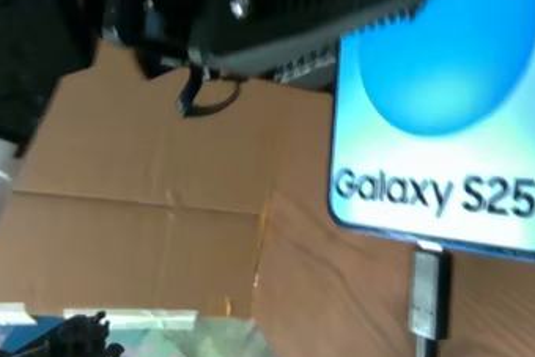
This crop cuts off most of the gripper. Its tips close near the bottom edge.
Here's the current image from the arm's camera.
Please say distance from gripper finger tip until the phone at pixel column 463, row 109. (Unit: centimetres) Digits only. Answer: 6.3
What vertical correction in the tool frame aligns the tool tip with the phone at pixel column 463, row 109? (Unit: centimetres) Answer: 3.0 up
